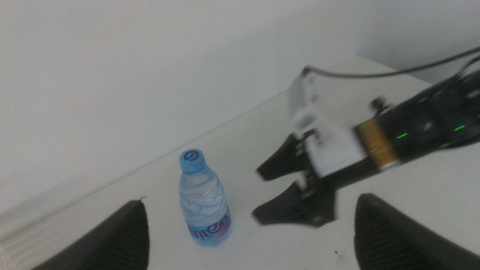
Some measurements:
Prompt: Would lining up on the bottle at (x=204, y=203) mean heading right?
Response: nope

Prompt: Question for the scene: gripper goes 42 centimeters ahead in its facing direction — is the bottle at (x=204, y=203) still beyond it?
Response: nope

